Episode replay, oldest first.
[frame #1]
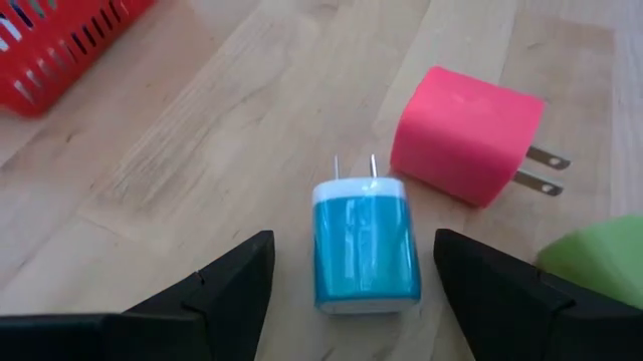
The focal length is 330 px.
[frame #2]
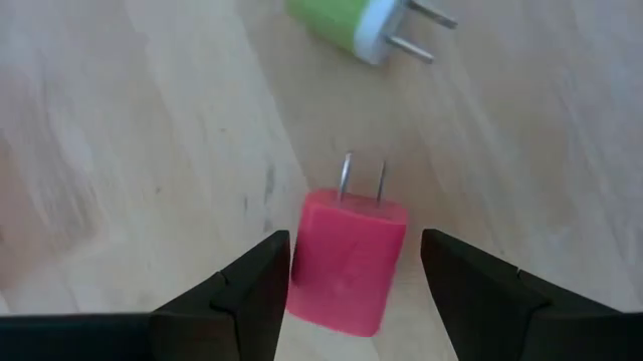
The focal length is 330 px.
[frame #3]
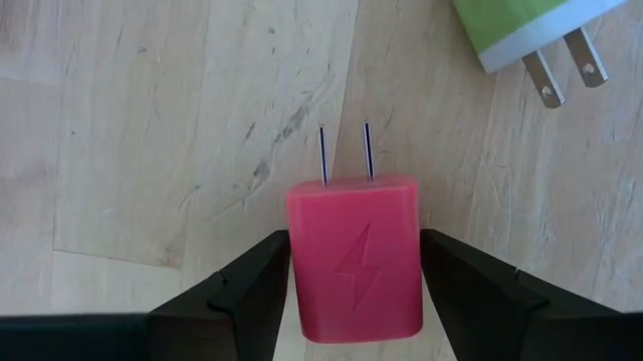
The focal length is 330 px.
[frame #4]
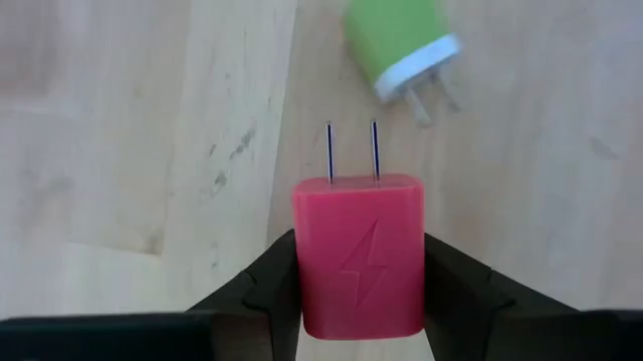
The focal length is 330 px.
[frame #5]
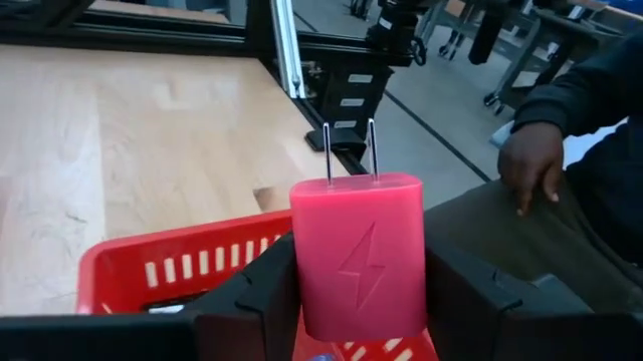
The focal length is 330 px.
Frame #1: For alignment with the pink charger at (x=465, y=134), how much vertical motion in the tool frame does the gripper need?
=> Up 3.5 cm
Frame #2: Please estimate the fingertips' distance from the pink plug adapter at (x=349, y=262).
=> Approximately 2.0 cm
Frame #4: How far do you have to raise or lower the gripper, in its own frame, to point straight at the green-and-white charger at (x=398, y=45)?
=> Up 6.2 cm
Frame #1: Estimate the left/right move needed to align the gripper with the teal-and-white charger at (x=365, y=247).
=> Right 0.1 cm
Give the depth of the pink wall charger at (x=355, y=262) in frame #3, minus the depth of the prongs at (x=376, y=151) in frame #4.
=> -5.2 cm
